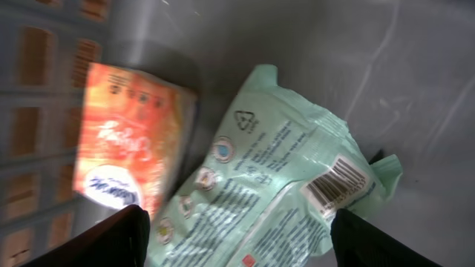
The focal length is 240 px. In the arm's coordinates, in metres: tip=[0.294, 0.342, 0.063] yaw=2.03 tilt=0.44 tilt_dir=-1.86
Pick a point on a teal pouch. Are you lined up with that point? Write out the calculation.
Teal pouch: pixel (286, 171)
Spot straight below the gripper: (249, 200)
Offset right in the picture ≈ 0.016 m
Offset up in the picture ≈ 0.014 m
Picture right, in the arm's axes = (cos(yaw), sin(yaw)) = (cos(2.03), sin(2.03)) = (-0.443, 0.896)
Picture up, in the arm's axes = (-sin(yaw), cos(yaw)) = (-0.896, -0.443)
Move = offset right × picture right + offset up × picture up = 0.016 × (-0.443, 0.896) + 0.014 × (-0.896, -0.443) = (-0.020, 0.008) m
Target = tip + move = (0.294, 0.342) + (-0.020, 0.008) = (0.274, 0.350) m
Length of the move = √((-0.020)² + 0.008²) = 0.022 m
Lined up (within 0.02 m)? 0.022 ≥ 0.02, so no
